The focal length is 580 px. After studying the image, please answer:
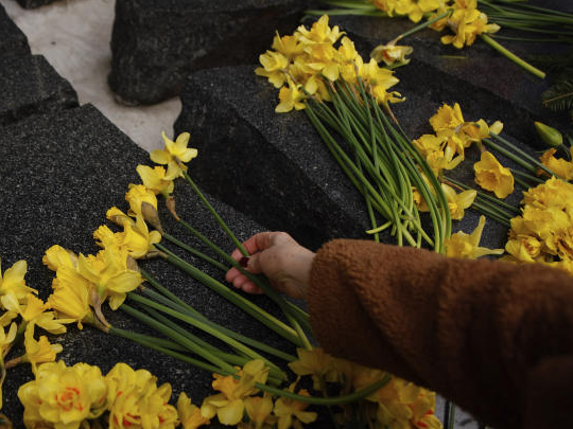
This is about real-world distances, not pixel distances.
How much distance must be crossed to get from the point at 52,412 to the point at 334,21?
1656mm

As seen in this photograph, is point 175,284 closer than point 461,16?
Yes

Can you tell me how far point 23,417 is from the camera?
79 cm

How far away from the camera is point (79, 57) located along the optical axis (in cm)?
239

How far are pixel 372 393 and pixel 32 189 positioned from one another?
0.83m

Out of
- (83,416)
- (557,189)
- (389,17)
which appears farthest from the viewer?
(389,17)

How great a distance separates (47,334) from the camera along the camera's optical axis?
0.98 metres

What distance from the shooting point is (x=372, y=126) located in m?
1.40

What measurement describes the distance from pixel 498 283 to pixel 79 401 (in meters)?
0.55

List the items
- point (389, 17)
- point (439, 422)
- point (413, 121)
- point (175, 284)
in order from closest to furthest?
point (439, 422) → point (175, 284) → point (413, 121) → point (389, 17)

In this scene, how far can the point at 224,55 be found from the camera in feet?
7.34

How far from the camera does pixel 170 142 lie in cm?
122

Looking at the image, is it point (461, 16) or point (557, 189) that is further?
point (461, 16)

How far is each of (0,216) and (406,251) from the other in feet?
2.69

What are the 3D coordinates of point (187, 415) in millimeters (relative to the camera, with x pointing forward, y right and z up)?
(828, -145, -294)

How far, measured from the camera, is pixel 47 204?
120 cm

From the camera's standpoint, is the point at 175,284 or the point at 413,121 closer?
the point at 175,284

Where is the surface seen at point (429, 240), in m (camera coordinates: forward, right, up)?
(1.20, 0.29, -0.05)

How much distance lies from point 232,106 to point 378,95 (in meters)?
0.38

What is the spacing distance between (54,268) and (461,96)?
1.35 m

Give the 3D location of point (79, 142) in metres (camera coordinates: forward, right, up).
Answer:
(1.36, -0.49, 0.17)

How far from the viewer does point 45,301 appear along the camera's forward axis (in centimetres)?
104

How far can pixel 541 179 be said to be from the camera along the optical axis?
4.78ft
